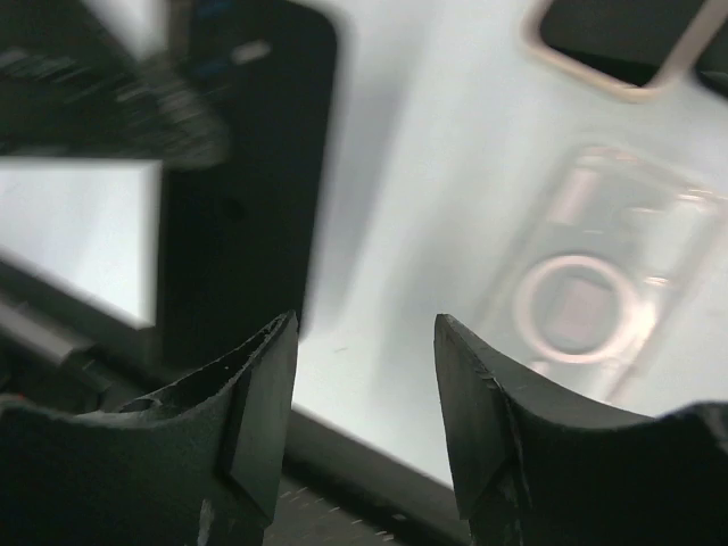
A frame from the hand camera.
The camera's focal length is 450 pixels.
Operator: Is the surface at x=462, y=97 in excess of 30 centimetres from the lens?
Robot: No
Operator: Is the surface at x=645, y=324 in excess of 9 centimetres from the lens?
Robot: Yes
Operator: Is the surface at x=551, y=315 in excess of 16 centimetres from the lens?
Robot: Yes
